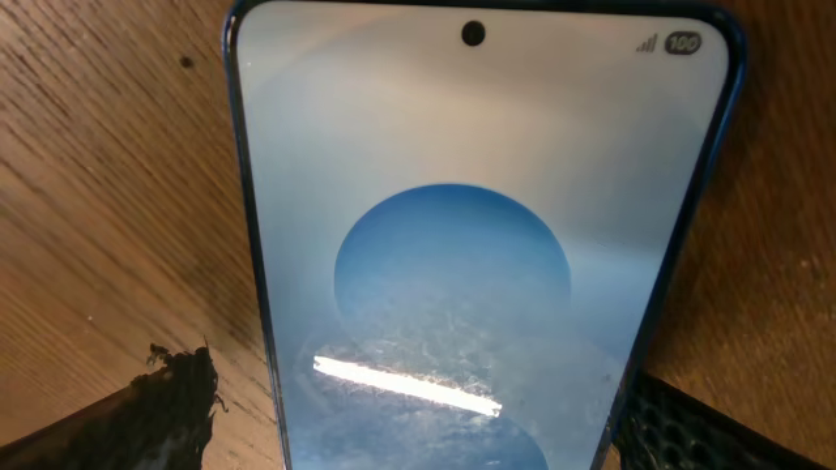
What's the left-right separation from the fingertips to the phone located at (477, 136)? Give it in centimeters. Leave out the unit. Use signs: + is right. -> 1.0
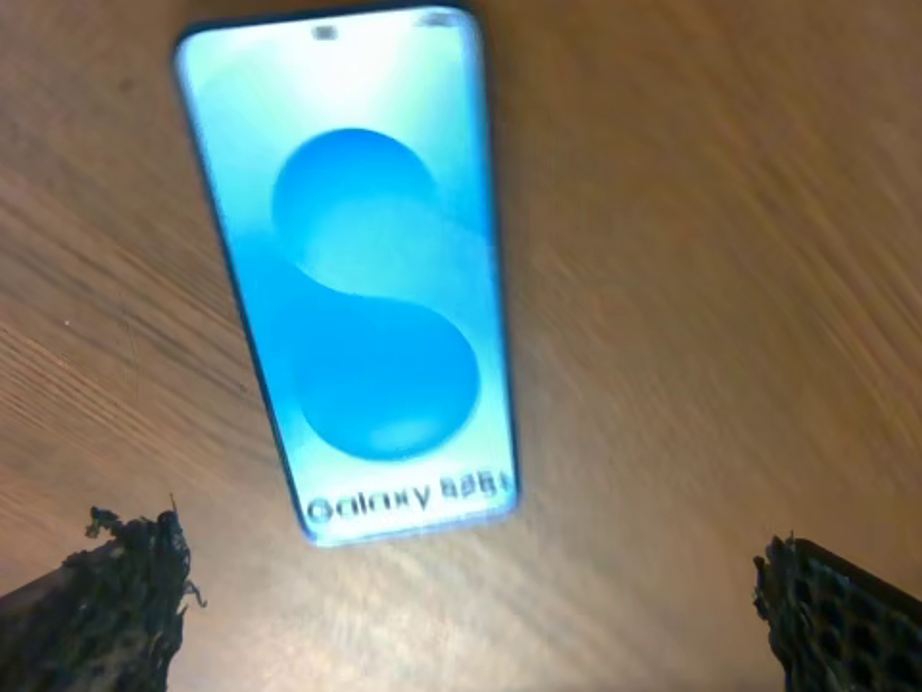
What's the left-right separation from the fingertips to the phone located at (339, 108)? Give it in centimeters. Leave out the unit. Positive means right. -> -3.6
